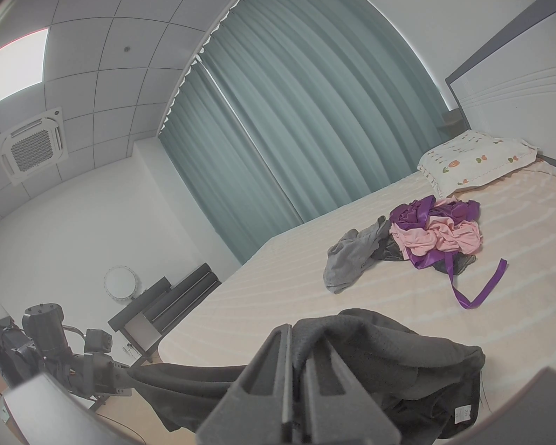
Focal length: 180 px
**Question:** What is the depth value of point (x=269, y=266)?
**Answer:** 1109 millimetres

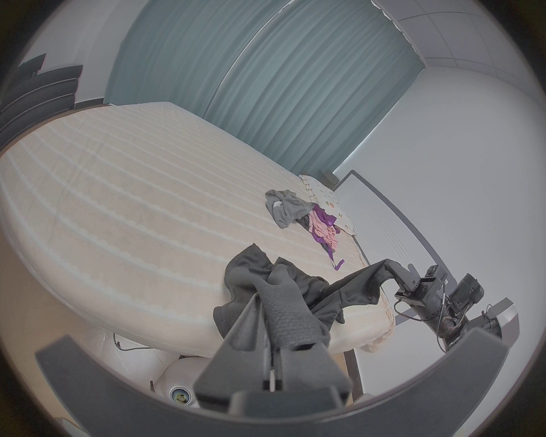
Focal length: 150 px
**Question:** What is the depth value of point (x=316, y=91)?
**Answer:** 1226 millimetres

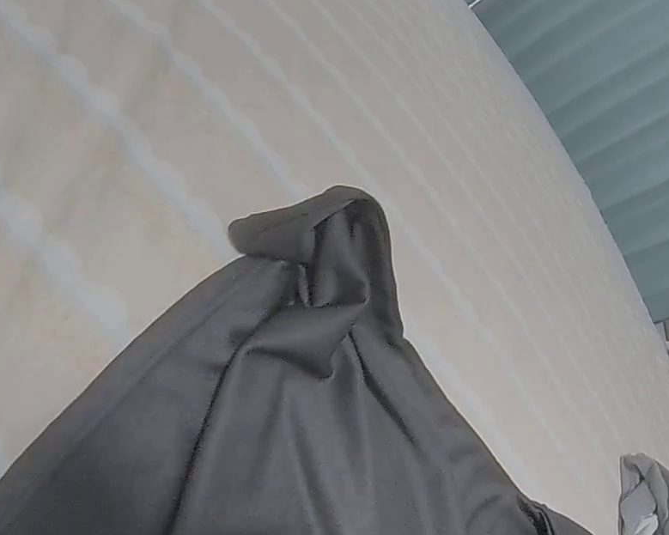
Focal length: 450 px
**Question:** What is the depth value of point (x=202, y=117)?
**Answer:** 269 millimetres

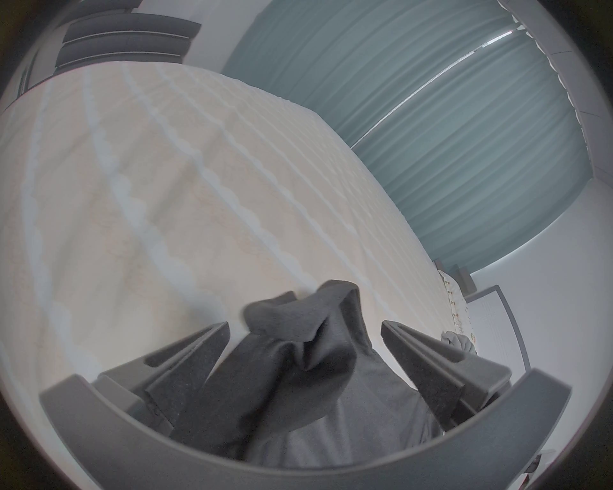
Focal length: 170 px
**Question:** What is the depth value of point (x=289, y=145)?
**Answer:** 298 millimetres

